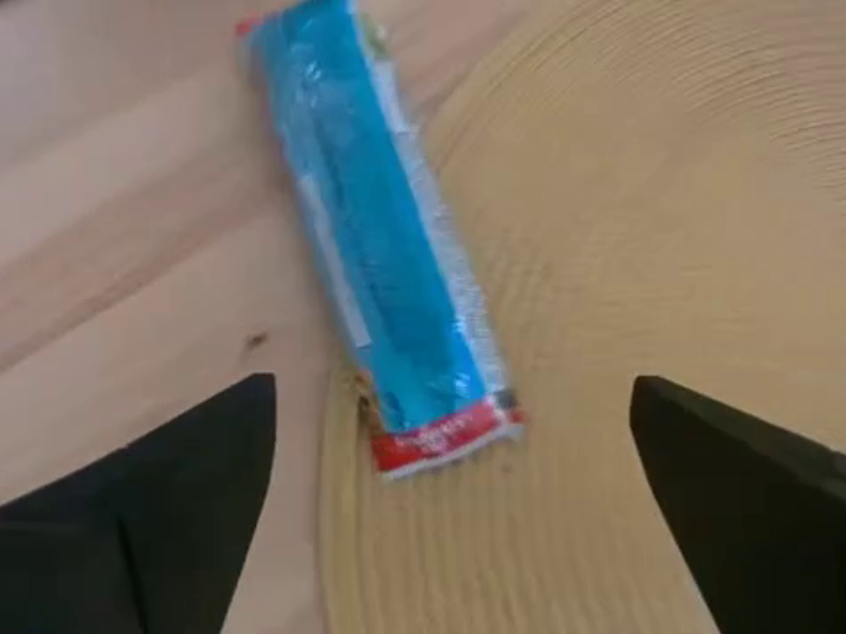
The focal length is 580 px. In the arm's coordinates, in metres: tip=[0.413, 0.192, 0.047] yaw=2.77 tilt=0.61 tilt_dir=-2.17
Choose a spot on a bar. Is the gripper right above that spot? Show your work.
Bar: pixel (383, 339)
Spot straight below the gripper: (415, 424)
Error right in the image ≈ -0.009 m
Error up in the image ≈ 0.020 m
Image right, in the arm's axes = (cos(yaw), sin(yaw)) = (cos(2.77), sin(2.77)) = (-0.932, 0.363)
Image up, in the arm's axes = (-sin(yaw), cos(yaw)) = (-0.363, -0.932)
Move = error right * image right + error up * image up = -0.009 * (-0.932, 0.363) + 0.020 * (-0.363, -0.932) = (0.001, -0.022) m
Goal = tip + move = (0.413, 0.192) + (0.001, -0.022) = (0.414, 0.170) m
Distance to move = sqrt(0.001^2 + (-0.022)^2) = 0.022 m
Lined up (within 0.02 m)? 0.022 >= 0.02, so no
